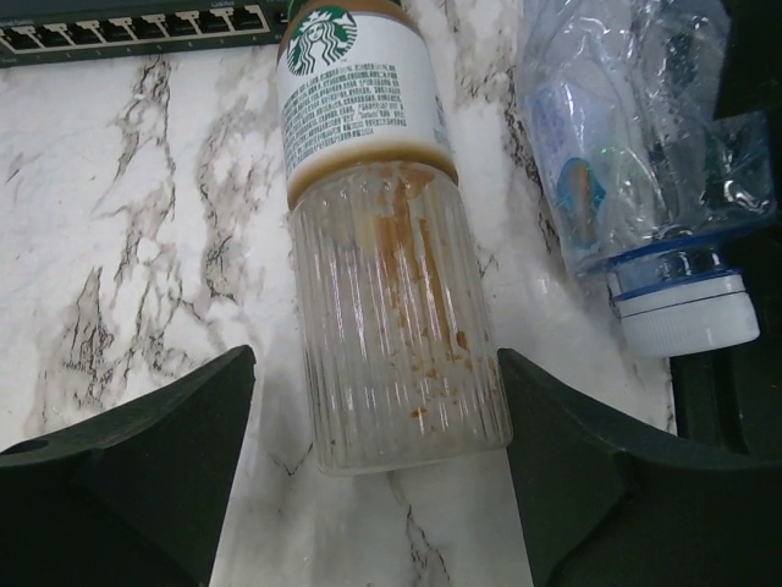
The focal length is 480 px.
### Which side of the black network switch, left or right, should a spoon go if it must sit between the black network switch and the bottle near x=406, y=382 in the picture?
Right.

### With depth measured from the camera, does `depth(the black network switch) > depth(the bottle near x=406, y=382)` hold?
Yes.

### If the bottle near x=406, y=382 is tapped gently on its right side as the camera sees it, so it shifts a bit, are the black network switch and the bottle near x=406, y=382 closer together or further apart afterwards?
Closer together.

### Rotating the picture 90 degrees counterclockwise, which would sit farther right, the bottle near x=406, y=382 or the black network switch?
The bottle.

